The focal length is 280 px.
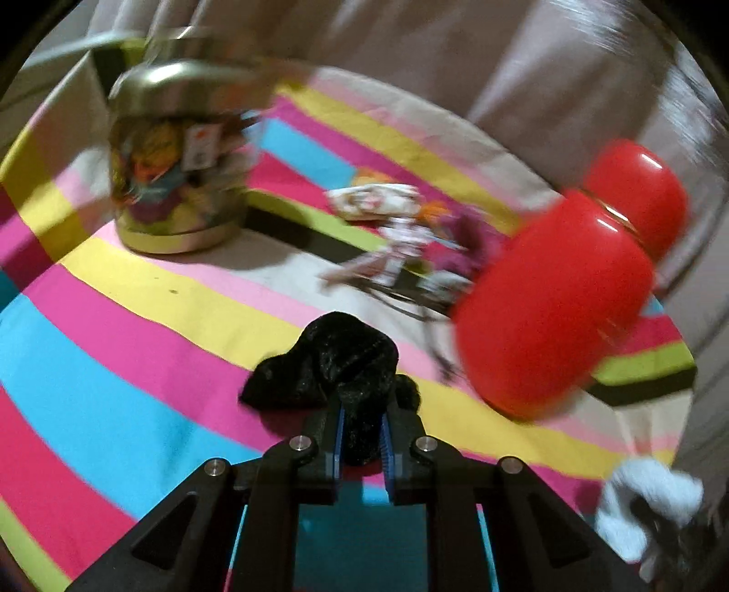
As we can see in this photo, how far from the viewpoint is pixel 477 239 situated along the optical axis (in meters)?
0.220

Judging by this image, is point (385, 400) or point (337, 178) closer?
point (385, 400)

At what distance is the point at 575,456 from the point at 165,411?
33.7 cm

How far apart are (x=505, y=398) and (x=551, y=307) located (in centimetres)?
7.8

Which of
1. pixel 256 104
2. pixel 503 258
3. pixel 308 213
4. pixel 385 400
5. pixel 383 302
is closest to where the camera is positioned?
pixel 385 400

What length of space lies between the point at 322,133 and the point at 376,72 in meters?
0.134

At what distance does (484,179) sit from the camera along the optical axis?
38.2 centimetres

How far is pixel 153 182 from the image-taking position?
0.441 feet

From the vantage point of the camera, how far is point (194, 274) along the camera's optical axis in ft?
0.589

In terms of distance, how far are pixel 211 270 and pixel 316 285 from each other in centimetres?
8.4

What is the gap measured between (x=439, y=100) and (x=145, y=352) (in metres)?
0.470

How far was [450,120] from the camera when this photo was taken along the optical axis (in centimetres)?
34.2

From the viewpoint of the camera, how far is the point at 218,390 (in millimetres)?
136

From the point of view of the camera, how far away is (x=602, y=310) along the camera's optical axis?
12.5 centimetres

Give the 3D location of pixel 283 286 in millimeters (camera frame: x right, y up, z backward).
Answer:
(-58, 19, -206)

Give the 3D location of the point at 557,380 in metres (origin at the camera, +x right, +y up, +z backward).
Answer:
(0.136, -0.047, -0.158)

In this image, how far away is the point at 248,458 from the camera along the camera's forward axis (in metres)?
0.119

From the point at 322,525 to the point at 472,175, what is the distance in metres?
0.463

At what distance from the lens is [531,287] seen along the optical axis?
0.159 meters

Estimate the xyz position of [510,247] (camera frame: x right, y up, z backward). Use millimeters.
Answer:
(113, 49, -189)

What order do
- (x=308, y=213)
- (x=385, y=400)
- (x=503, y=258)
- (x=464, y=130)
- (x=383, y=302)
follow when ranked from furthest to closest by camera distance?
(x=464, y=130), (x=308, y=213), (x=383, y=302), (x=503, y=258), (x=385, y=400)

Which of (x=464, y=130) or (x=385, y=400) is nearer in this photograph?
(x=385, y=400)

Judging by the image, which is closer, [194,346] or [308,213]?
[194,346]
